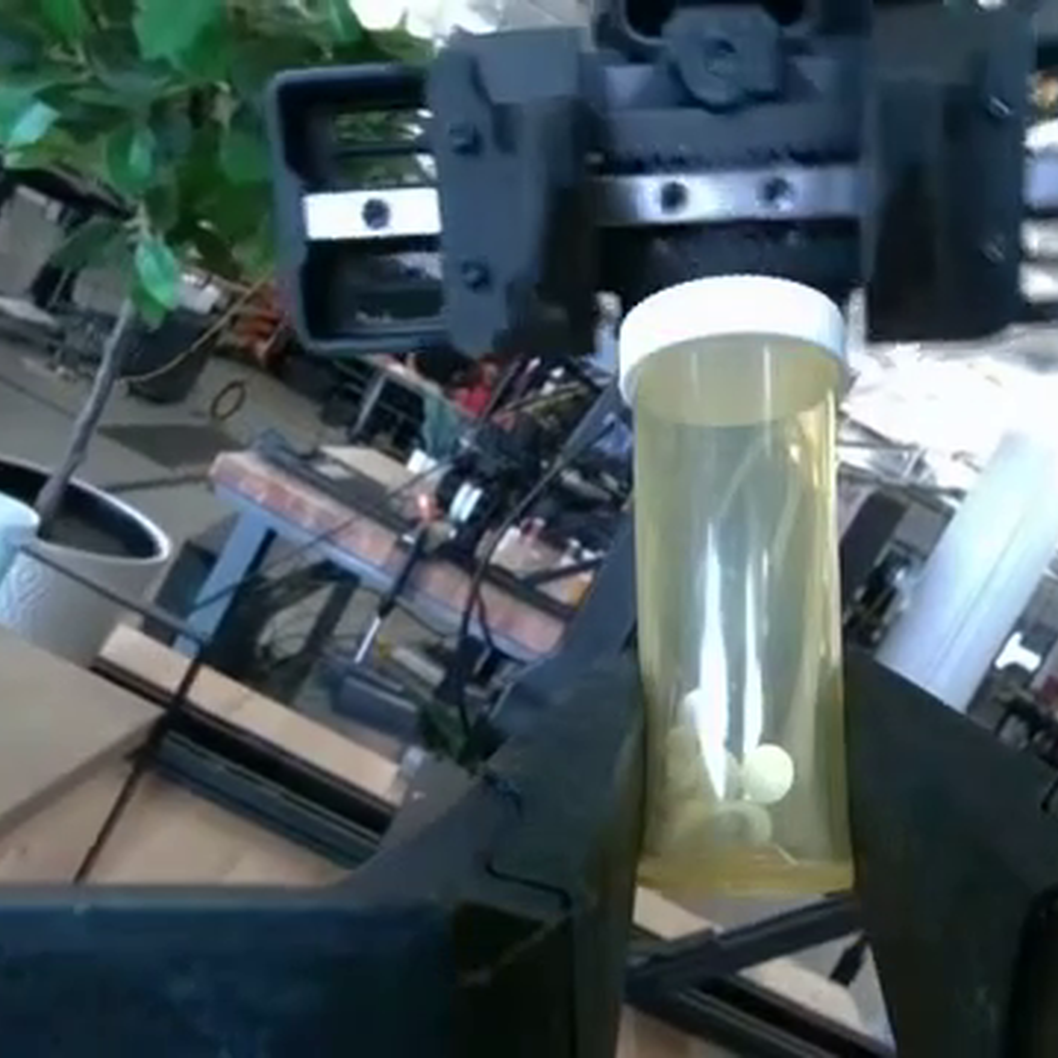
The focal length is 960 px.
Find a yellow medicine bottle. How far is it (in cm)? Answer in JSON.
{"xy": [736, 589], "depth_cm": 9.7}
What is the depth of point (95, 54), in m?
0.41
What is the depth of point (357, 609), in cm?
258.5
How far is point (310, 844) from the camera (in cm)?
60.4
